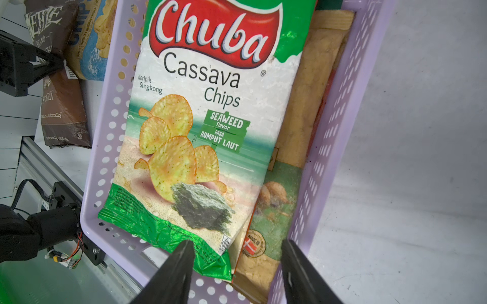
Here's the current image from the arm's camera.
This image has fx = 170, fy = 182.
Along the gripper's own axes, the green Chuba cassava chips bag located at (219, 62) is offset from the fingertips by 1.8 cm to the left, 8.6 cm up and 11.2 cm forward.
